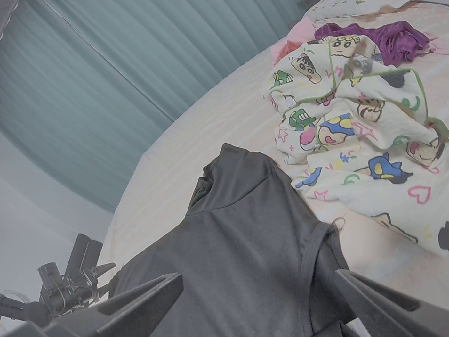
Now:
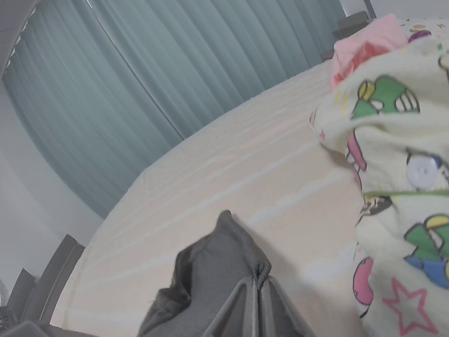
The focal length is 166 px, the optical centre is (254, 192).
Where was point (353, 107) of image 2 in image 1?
[273, 83]
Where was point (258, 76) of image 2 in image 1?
[232, 53]
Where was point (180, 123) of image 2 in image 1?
[168, 108]
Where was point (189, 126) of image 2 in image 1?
[176, 108]
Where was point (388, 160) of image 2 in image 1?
[281, 101]
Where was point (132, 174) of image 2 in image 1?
[130, 163]
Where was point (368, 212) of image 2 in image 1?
[282, 122]
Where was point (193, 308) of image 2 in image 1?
[218, 181]
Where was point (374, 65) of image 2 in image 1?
[279, 64]
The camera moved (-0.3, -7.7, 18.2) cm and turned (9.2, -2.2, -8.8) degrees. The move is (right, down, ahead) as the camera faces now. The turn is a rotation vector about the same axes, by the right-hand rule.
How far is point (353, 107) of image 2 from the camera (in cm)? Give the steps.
Same point in image 1: (273, 83)
Lens distortion: too large to triangulate
Depth by eye ≈ 9.9 cm
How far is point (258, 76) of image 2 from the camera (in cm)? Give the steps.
Same point in image 1: (232, 53)
Lens distortion: too large to triangulate
Depth by eye ≈ 111.5 cm
